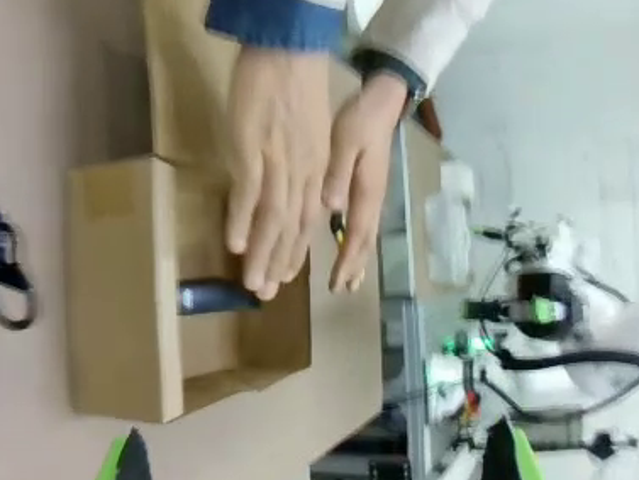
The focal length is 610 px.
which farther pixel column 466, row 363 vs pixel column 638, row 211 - pixel column 638, row 211
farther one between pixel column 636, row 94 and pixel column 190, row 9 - pixel column 636, row 94
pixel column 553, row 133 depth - 10.1 feet
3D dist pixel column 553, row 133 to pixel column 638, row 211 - 2.0 feet
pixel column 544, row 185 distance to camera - 10.2 feet
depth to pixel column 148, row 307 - 1.3 feet
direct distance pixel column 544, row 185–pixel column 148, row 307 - 9.9 feet
